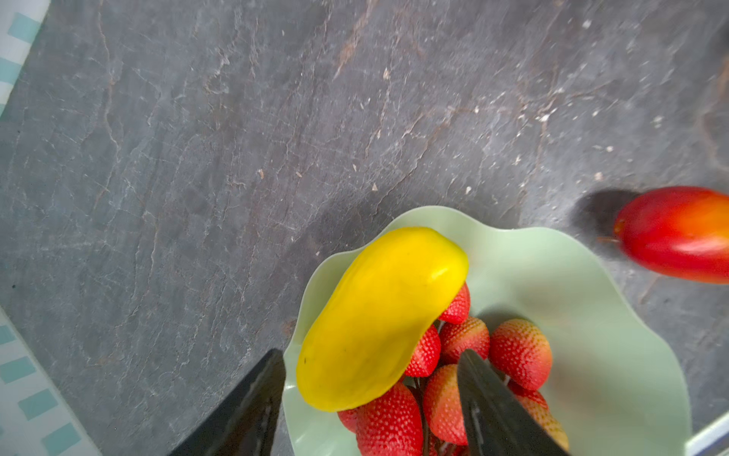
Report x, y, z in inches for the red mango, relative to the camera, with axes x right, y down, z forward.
(6.6, 0.0, 5.7)
